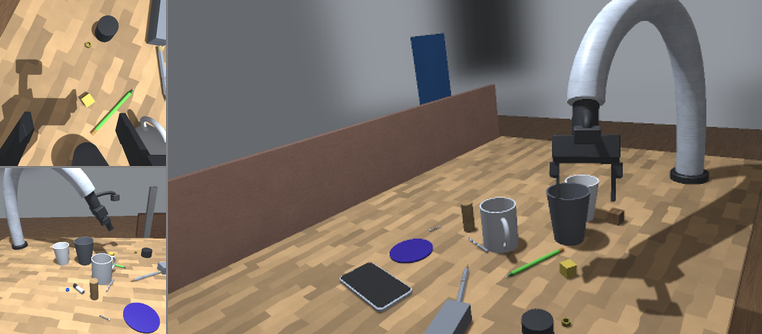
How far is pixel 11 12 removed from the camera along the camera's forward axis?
1.118 meters

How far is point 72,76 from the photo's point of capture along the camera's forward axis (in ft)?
0.815

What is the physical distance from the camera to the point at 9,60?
9.34 inches

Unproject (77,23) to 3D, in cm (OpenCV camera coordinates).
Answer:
(-1.3, -14.2, 25.6)

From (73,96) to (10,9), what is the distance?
1.425 m

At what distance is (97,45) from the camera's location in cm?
25.8

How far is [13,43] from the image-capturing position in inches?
9.44

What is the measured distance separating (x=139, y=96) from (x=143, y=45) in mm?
126

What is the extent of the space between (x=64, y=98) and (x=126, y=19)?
0.243 meters

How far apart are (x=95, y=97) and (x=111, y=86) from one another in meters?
0.044

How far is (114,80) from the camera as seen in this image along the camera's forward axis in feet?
0.842

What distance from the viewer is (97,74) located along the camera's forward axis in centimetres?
25.4

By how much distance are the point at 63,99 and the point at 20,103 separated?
0.314 feet

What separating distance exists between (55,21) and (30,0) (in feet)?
0.253

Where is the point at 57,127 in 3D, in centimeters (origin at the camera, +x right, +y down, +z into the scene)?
(-5.8, 10.0, 24.0)

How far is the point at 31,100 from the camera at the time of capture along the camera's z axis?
23.7cm

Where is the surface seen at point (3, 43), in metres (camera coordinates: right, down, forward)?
(-0.184, -0.091, 0.238)

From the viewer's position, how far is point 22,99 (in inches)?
9.28
